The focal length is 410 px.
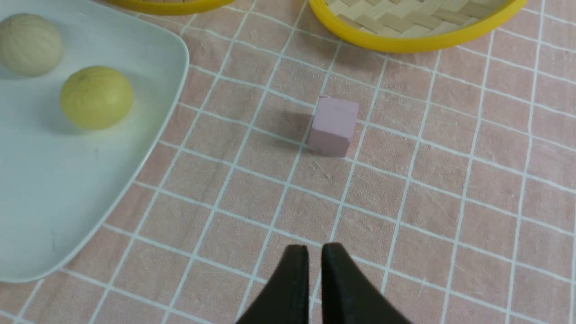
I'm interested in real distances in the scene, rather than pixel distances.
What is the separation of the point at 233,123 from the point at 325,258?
27.3 cm

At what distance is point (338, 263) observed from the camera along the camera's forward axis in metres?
0.100

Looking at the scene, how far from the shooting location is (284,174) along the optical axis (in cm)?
34.6

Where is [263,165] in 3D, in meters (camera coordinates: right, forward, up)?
(-0.029, 0.348, 0.003)

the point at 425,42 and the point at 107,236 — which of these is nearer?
the point at 107,236

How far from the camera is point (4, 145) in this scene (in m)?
0.337

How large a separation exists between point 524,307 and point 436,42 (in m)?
0.228

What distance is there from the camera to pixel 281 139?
35.9 centimetres

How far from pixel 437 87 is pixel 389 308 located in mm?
346

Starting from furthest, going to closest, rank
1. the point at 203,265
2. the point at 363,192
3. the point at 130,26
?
the point at 130,26
the point at 363,192
the point at 203,265

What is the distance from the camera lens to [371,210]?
0.337 m

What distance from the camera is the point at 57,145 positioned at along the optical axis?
339 millimetres

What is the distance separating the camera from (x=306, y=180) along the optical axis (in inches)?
13.56

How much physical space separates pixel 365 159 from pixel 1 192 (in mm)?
295

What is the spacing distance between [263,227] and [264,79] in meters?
0.142

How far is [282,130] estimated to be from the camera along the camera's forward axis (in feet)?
1.187

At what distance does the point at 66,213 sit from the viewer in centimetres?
31.6

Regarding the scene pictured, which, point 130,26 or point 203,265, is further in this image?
point 130,26

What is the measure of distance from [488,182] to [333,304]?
305mm

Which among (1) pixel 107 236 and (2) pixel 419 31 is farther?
(2) pixel 419 31

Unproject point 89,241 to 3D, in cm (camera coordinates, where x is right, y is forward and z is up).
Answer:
(-15.9, 31.5, -5.6)

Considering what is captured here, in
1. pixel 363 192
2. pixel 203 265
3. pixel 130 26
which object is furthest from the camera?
pixel 130 26

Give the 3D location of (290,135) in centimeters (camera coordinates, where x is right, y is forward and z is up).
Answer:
(-0.5, 36.0, 3.0)
